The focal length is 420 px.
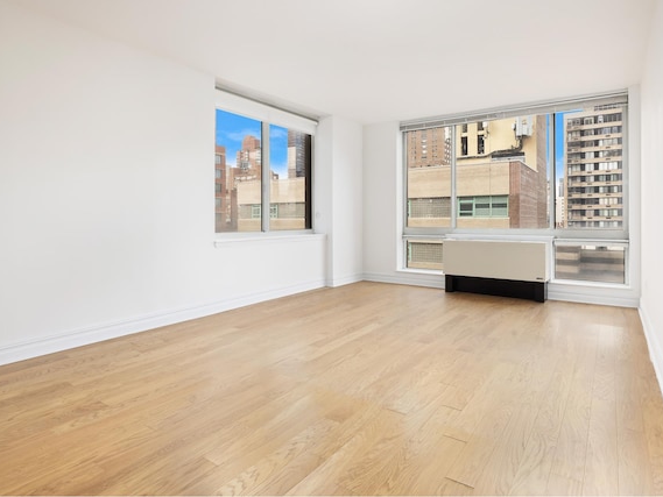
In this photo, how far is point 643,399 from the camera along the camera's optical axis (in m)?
2.21

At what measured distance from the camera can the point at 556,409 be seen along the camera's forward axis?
6.90ft

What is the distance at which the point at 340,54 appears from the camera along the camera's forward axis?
12.1 feet

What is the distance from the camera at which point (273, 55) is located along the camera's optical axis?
3691mm

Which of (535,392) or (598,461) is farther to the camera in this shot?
(535,392)

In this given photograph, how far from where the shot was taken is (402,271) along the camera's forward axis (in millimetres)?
6197

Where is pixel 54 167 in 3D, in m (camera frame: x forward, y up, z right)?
(3.02, 0.59, -2.01)

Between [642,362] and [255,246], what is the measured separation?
364 centimetres

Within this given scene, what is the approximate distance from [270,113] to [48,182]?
273 centimetres

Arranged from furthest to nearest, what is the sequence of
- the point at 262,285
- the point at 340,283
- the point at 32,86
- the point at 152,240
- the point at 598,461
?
1. the point at 340,283
2. the point at 262,285
3. the point at 152,240
4. the point at 32,86
5. the point at 598,461

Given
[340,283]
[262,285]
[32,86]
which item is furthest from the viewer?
[340,283]

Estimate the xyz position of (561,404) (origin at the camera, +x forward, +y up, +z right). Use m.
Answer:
(2.16, -0.79, 1.16)

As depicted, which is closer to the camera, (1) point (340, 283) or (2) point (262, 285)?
(2) point (262, 285)

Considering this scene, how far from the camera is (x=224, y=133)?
4646mm

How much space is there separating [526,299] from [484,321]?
1.41 meters

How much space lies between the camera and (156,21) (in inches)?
120

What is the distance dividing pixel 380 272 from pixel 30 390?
4.77 m

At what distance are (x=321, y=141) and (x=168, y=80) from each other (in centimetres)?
251

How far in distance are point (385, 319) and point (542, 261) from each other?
213 cm

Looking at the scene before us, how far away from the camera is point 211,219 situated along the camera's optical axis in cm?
426

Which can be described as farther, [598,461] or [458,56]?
[458,56]

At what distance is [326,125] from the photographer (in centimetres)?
585

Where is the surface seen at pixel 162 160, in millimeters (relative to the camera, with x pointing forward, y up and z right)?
(3766, 797, -1521)
